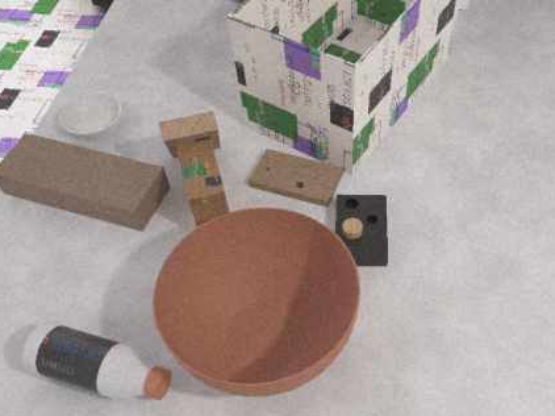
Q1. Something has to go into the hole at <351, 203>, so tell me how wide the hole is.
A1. Approximately 0.016 meters.

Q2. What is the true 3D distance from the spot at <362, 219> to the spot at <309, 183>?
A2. Approximately 0.088 meters.

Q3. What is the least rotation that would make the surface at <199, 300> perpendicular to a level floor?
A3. Approximately 38 degrees.

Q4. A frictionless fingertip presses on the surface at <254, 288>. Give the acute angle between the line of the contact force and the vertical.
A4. Approximately 38 degrees.

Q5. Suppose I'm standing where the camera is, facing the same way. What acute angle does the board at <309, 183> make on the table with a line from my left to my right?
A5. Approximately 22 degrees.

